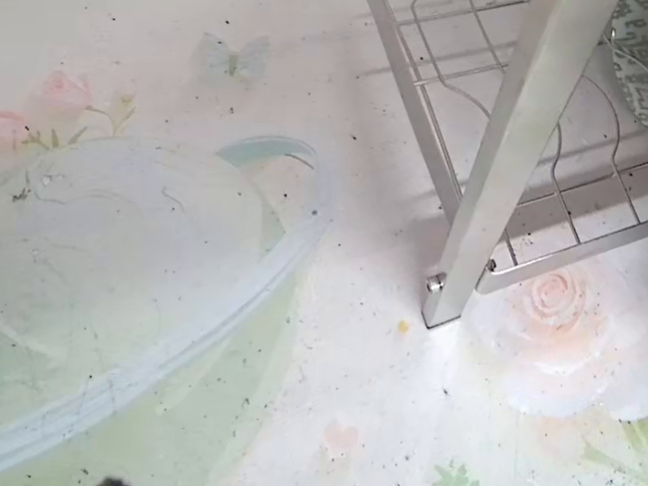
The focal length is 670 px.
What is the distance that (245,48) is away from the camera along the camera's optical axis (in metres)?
0.43

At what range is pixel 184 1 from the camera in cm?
44.6

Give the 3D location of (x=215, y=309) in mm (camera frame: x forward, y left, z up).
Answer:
(378, 52, -30)

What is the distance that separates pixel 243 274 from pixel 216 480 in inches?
3.69

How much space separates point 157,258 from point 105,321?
0.04 m

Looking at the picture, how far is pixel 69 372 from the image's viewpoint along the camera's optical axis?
1.216 feet

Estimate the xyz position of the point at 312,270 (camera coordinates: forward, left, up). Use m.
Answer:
(0.383, 0.004, -0.012)

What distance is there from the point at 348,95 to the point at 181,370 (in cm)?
17.3

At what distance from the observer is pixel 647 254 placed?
38.0 cm

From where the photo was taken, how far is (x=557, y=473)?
34.4 cm

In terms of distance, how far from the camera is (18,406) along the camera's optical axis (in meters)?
0.37

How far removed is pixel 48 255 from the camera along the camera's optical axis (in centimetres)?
39.1

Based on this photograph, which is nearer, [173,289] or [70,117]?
[173,289]

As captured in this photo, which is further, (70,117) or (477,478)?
(70,117)

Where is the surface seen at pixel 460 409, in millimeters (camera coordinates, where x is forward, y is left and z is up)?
(356, -73, -79)

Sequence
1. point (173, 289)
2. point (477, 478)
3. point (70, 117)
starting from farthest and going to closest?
point (70, 117), point (173, 289), point (477, 478)

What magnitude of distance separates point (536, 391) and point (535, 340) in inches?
0.99

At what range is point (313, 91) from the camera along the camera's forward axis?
0.42 m

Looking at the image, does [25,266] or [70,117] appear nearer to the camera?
[25,266]

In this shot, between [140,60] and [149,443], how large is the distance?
20.7 centimetres

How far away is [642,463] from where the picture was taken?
343 millimetres

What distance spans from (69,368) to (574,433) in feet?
0.83

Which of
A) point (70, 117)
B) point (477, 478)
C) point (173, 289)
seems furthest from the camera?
point (70, 117)
